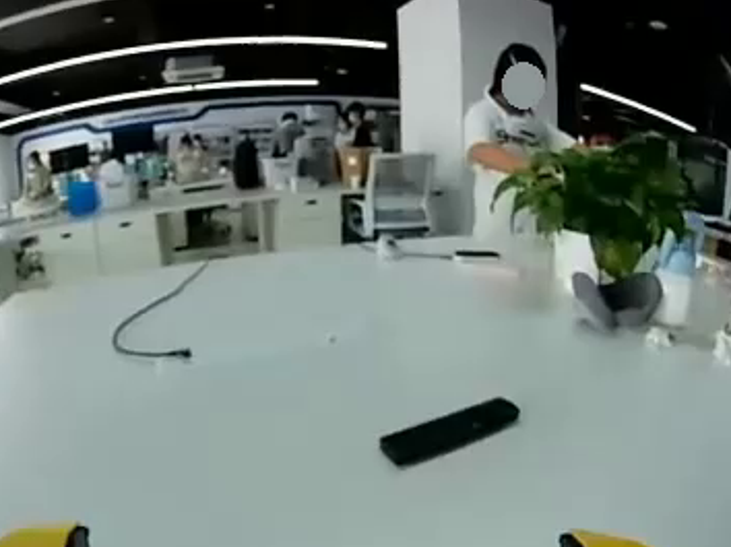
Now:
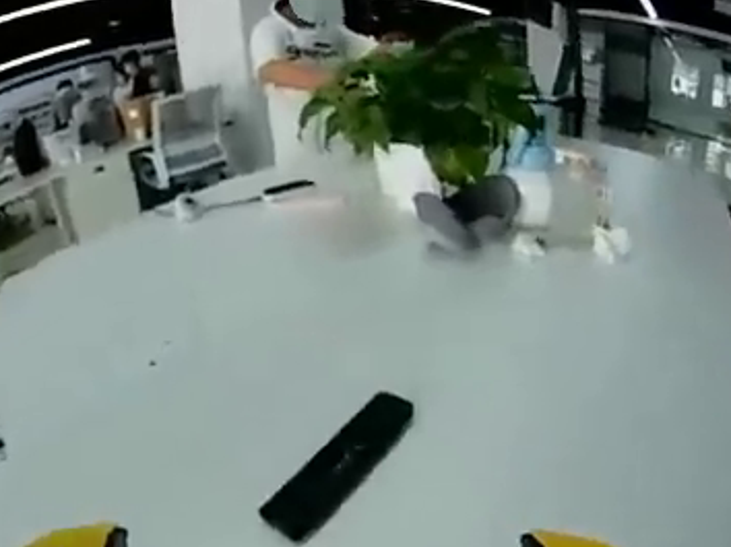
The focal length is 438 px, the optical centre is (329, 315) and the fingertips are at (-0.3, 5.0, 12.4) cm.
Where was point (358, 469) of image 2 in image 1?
[463, 438]
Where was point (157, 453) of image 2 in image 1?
[314, 392]
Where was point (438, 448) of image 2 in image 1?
[529, 446]
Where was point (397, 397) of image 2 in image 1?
[510, 403]
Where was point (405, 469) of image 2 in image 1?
[499, 450]
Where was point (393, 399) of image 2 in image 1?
[507, 404]
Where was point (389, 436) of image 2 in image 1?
[495, 426]
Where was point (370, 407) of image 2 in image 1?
[489, 404]
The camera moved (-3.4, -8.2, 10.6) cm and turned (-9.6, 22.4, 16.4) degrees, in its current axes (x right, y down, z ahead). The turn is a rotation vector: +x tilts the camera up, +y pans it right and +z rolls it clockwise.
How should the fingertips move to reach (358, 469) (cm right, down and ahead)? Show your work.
In image 1: (463, 438)
Lens distortion: small
Corrected for the turn = (463, 438) rotated by (9.6, -22.4, -16.4) degrees = (305, 342)
Disparity in y = 342 - 469 = -127 px
Pixels from centre = 342 - 315 = 27 px
Depth = (focal length * move down - pixels from centre * move ahead) / disparity = (438 * (-8.2) - 27 * 10.6) / (-127) = (-3591.6 - 286.2) / (-127) = -3877.8 / (-127) = 30.5 cm
Right of the camera ≈ 2.1 cm
Down from the camera ≈ 11.3 cm
From the fingertips = (right, down, depth) - fingertips = (2.1, 11.3, 30.5) - (-0.3, 5.0, 12.4) = (2.4, 6.3, 18.1) cm
Would closing now pinch that exact spot? no
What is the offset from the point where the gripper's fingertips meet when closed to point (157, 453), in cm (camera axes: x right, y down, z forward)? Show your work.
In image 1: (314, 392)
Lens distortion: too large to triangulate
Depth ≈ 34.0 cm
Right of the camera ≈ -14.7 cm
Down from the camera ≈ 11.7 cm
From the fingertips = (right, down, depth) - fingertips = (-14.7, 11.7, 34.0) - (-0.3, 5.0, 12.4) = (-14.4, 6.7, 21.6) cm
Would closing now pinch that exact spot? no
